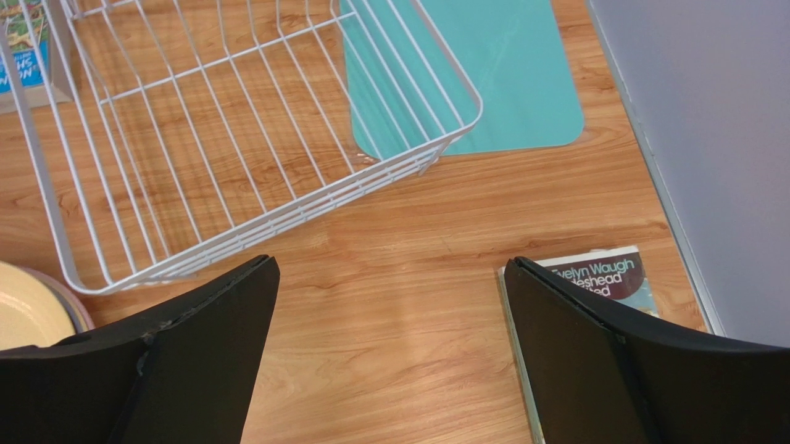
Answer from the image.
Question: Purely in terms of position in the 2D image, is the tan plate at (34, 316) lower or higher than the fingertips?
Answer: lower

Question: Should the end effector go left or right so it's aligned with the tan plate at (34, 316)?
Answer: left

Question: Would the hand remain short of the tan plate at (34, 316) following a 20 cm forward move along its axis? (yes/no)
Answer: no

